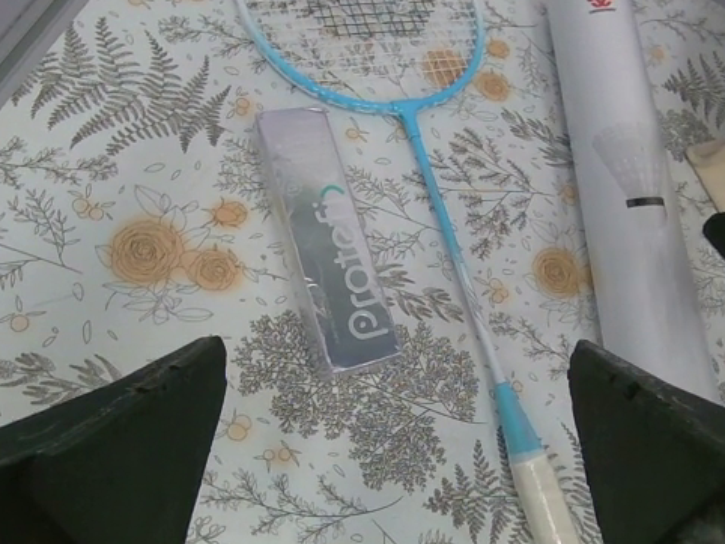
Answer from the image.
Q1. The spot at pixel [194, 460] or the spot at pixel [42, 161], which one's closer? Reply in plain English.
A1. Of the two, the spot at pixel [42, 161] and the spot at pixel [194, 460], the one nearest the camera is the spot at pixel [194, 460].

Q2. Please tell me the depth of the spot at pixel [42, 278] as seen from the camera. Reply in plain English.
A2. The spot at pixel [42, 278] sits 34.6 centimeters from the camera.

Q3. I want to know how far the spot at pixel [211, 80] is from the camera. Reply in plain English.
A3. The camera sees the spot at pixel [211, 80] at a depth of 41.2 centimeters.

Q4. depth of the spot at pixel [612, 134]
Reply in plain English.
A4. From the lens, the spot at pixel [612, 134] is about 41.7 centimeters away.

